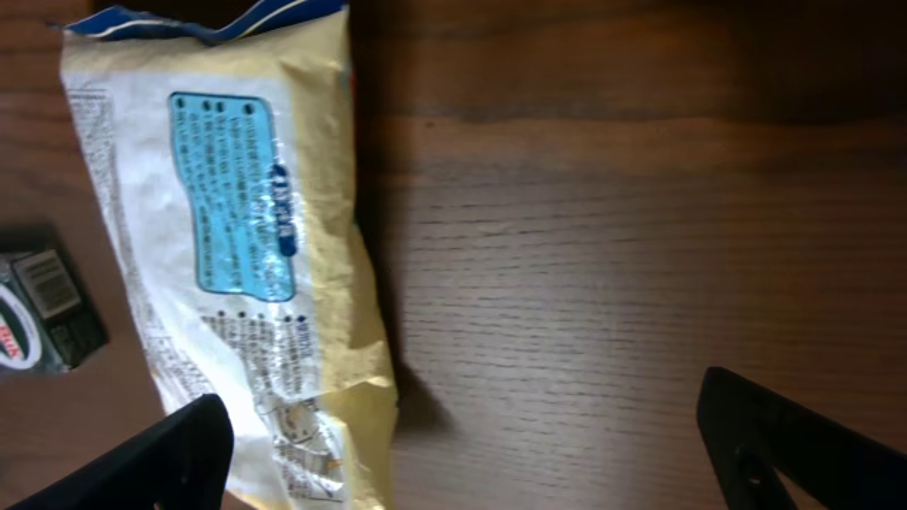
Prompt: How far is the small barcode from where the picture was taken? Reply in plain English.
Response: The camera depth at the small barcode is 22.4 cm.

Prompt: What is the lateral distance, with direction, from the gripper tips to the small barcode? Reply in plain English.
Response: Lining my fingers up with the small barcode takes a sideways move of 19.9 cm to the left.

